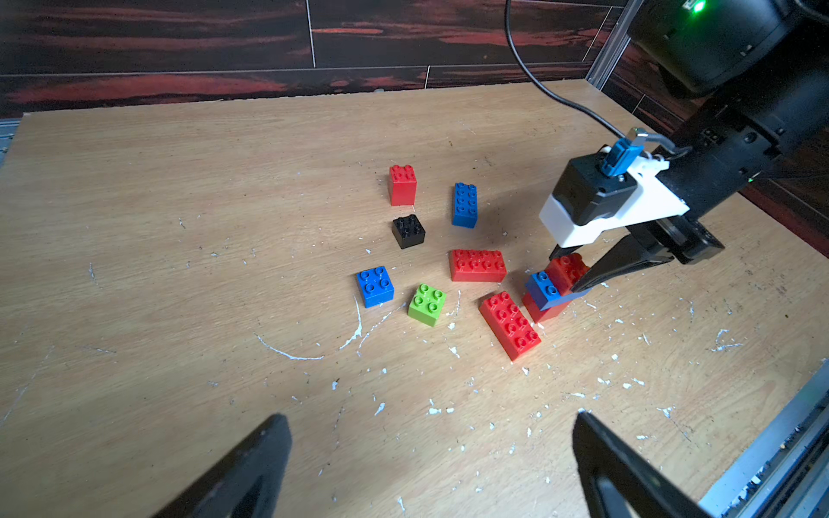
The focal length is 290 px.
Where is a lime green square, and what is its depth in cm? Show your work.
Location: (427, 303)
Opposite edges: (419, 320), (433, 288)
Span in pixels = √((433 − 419)² + (320 − 288)²) = 35 px
Real span ≈ 3.5 cm
Depth = focal length × real span / span in pixels = 290 × 3.5 / 35 = 29.0 cm
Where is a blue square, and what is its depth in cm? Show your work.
Location: (372, 279)
Opposite edges: (371, 269), (381, 303)
Span in pixels = √((381 − 371)² + (303 − 269)²) = 35 px
Real span ≈ 3.6 cm
Depth = focal length × real span / span in pixels = 290 × 3.6 / 35 = 29.8 cm
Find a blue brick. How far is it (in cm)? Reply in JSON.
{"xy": [464, 218], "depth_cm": 38.9}
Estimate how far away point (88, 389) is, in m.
0.233
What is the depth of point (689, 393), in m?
0.317
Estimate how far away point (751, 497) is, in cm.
28.6
